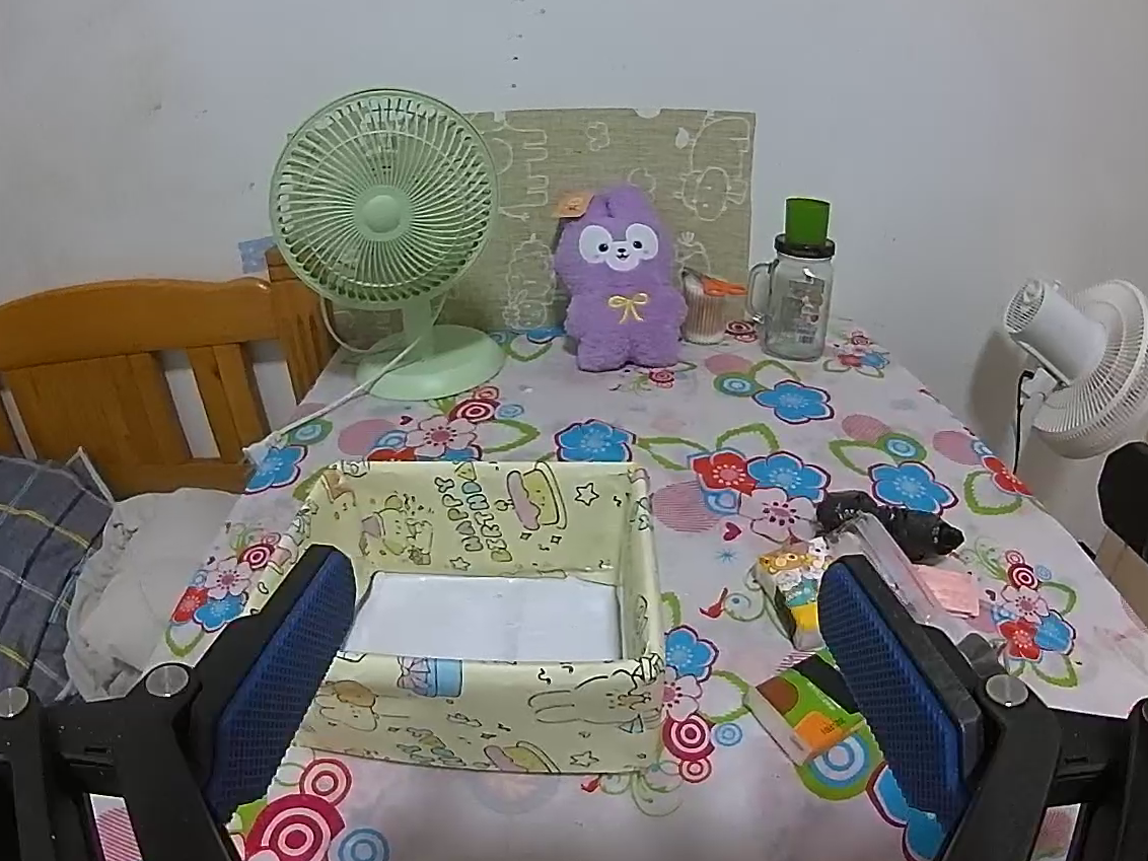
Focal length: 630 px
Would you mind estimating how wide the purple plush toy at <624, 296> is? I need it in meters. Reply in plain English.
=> The purple plush toy at <624, 296> is approximately 0.12 m in width.
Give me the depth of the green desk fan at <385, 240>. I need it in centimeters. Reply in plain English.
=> The distance between the lens and the green desk fan at <385, 240> is 53 cm.
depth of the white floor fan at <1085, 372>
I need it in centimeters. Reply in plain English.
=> The white floor fan at <1085, 372> lies at roughly 70 cm from the camera.
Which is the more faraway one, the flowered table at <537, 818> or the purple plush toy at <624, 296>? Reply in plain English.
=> Comparing the flowered table at <537, 818> with the purple plush toy at <624, 296>, the object at greater depth is the purple plush toy.
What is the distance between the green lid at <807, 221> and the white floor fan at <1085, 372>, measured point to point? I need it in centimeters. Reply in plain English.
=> A string stretched from the green lid at <807, 221> to the white floor fan at <1085, 372> would measure 52 cm.
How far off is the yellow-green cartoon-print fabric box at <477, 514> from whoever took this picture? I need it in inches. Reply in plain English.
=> The z-distance from the camera to the yellow-green cartoon-print fabric box at <477, 514> is 15 in.
